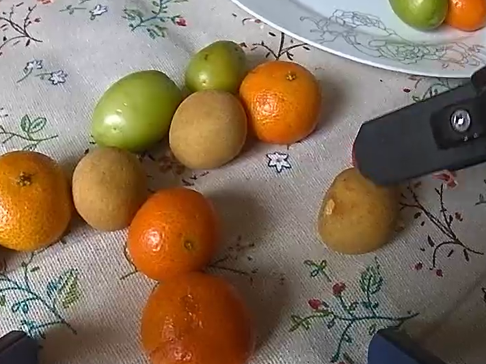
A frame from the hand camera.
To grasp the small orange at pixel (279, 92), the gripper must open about 29 millimetres.
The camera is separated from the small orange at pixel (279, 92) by 181 millimetres.
